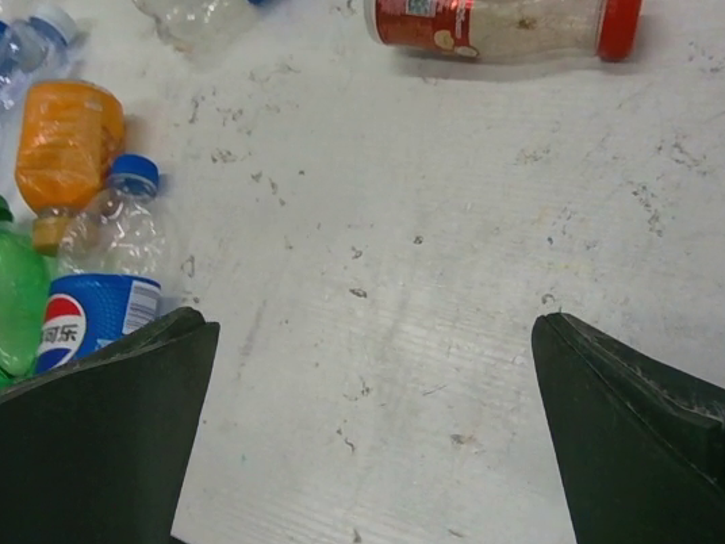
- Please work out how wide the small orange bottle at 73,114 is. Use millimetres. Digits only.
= 57
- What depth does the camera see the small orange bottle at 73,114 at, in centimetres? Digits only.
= 39.3
